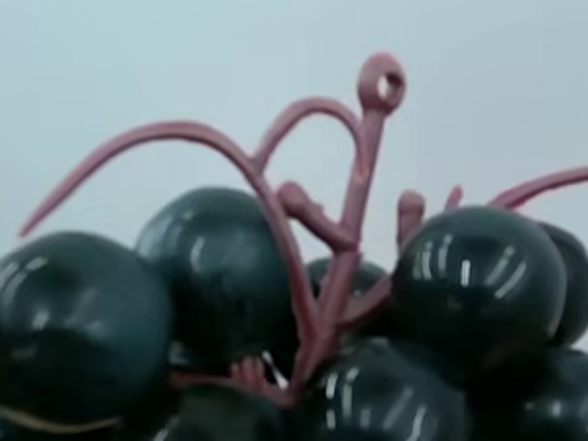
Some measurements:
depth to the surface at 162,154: 395 millimetres.
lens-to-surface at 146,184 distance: 410 millimetres.
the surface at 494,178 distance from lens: 288 millimetres.
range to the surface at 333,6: 279 millimetres.
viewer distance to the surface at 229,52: 319 millimetres.
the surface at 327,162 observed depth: 334 millimetres.
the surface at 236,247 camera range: 95 millimetres.
